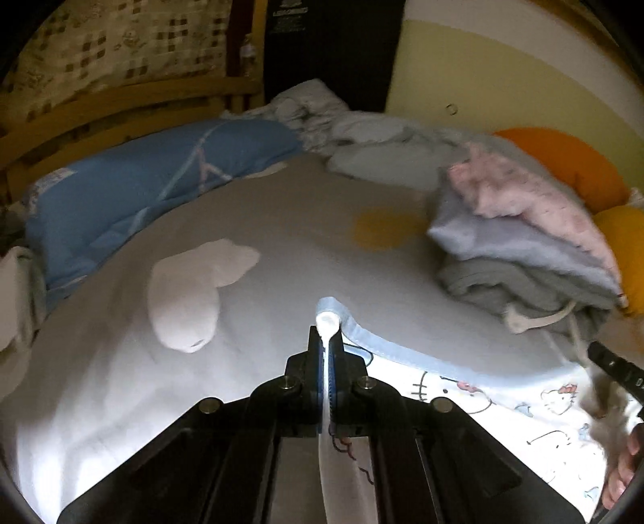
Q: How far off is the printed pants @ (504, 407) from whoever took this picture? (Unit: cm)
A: 12.4
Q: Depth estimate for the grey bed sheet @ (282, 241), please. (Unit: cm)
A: 26.5
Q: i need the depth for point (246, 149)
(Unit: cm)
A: 44.8
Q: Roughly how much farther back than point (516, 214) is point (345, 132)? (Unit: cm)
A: 38.6
